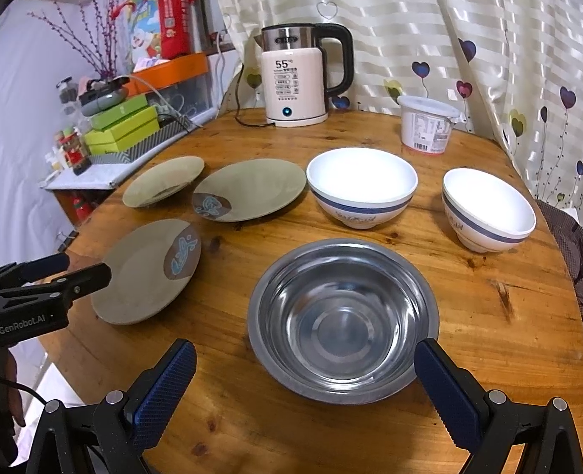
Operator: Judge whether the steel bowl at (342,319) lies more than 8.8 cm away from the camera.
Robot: Yep.
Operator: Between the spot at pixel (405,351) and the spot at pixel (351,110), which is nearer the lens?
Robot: The spot at pixel (405,351).
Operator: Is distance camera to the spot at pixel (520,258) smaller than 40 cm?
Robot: Yep.
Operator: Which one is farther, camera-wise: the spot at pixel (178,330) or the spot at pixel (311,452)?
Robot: The spot at pixel (178,330).
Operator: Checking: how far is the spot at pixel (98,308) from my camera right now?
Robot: 21.4 cm.
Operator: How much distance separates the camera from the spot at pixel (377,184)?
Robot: 27.7 cm.
